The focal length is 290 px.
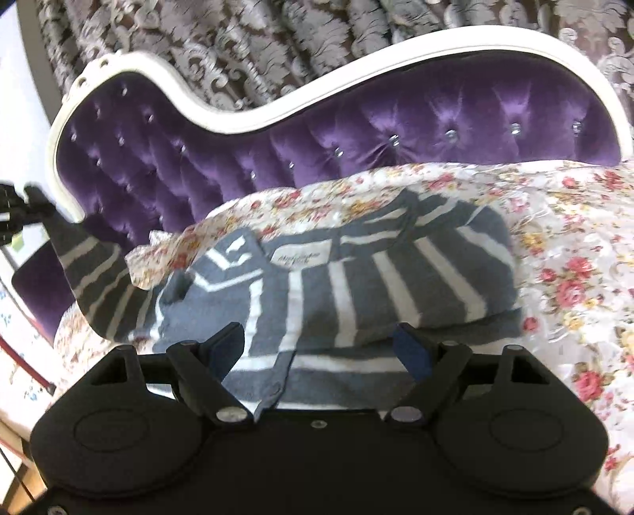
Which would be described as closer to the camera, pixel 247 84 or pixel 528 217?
pixel 528 217

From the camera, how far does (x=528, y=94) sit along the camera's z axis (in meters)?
0.273

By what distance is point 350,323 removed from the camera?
20.4 centimetres

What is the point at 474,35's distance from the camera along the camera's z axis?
278mm

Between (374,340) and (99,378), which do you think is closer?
(99,378)

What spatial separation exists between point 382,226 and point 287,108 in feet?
1.005

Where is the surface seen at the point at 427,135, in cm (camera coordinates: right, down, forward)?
(15.0, -17.1, 36.9)

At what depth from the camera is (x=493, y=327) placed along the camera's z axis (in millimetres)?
163

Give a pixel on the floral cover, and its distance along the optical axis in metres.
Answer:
(574,254), 0.178 metres

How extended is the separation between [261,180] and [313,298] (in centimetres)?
38.0

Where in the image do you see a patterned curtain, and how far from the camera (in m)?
[277,48], 0.413 m

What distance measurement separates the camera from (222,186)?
1.931 ft

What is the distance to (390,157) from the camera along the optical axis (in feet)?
1.350

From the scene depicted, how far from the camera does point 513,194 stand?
26.2 cm

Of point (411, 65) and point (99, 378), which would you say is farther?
point (411, 65)

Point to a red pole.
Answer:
(21,362)

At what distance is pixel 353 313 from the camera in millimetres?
213

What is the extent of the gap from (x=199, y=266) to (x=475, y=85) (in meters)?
0.449

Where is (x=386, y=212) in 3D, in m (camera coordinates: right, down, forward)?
(0.077, -0.053, 0.336)

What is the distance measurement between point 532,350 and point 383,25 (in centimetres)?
46.1
